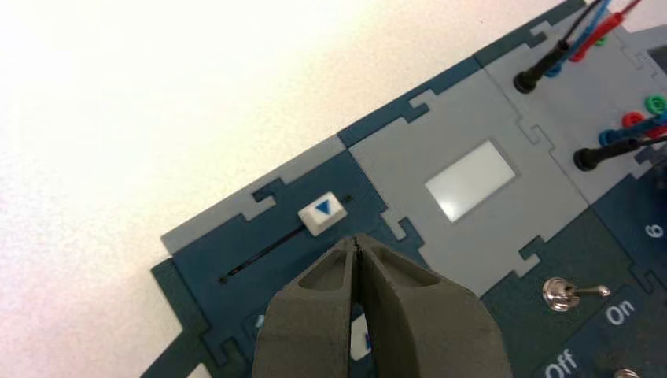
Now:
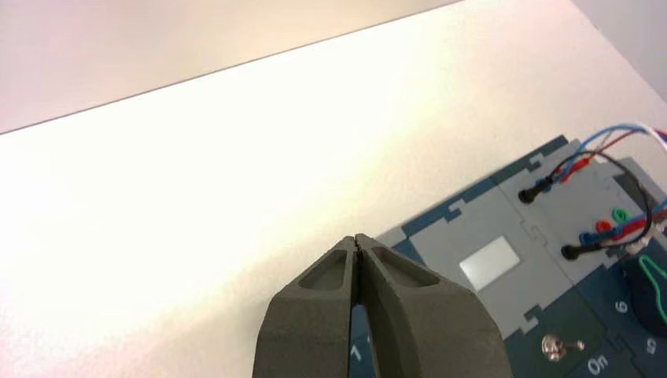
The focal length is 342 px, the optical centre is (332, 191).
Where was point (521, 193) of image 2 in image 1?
[518, 77]
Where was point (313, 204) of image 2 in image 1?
[232, 120]
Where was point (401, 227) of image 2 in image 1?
[338, 135]
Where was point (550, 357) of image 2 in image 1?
[556, 306]
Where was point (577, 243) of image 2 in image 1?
[596, 146]
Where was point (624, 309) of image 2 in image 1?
[659, 233]
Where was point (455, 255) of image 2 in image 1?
[420, 171]
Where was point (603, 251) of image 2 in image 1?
[632, 156]
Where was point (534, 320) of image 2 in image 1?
[533, 257]
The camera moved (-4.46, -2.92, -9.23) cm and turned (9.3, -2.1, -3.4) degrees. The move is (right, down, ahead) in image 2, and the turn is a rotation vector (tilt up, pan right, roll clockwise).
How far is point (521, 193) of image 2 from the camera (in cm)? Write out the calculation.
Same point in image 1: (518, 77)
Lens distortion: small
Without the rotation = (518, 77) rotated by (-9.3, 2.1, 3.4) degrees = (532, 146)
Shift in y = 146 − 193 = -47 px
Pixels from centre = 146 − 191 = -45 px
Depth = (focal length × move down − pixels from centre × move ahead) ÷ shift = (342 × (-2.92) − (-45) × (-9.23)) ÷ (-47) = (-998.64 − 415.35) ÷ (-47) = -1413.99 ÷ (-47) = 30.1 cm
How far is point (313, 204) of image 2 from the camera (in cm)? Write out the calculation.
Same point in image 1: (232, 120)
Lens distortion: small
Without the rotation = (232, 120) rotated by (-9.3, 2.1, 3.4) degrees = (250, 172)
Shift in x = 250 − 313 = -63 px
Pixels from centre = 250 − 332 = -82 px
Depth = (focal length × move right − pixels from centre × move ahead) ÷ shift = (342 × (-4.46) − (-82) × (-9.23)) ÷ (-63) = (-1525.32 − 756.86) ÷ (-63) = -2282.18 ÷ (-63) = 36.2 cm
